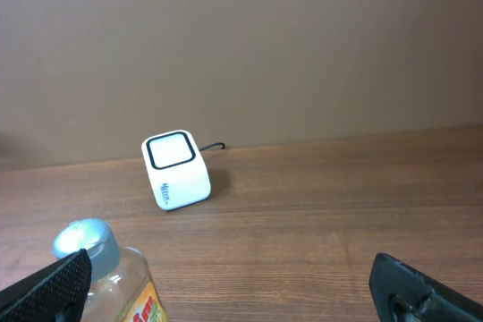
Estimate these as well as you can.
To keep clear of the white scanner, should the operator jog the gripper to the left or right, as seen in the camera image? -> right
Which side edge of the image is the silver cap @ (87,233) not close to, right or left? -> right
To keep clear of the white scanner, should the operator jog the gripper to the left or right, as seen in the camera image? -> right
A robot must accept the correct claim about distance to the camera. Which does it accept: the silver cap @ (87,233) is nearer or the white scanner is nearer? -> the silver cap is nearer
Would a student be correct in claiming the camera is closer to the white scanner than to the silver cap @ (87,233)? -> no
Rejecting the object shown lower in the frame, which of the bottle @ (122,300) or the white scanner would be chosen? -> the white scanner
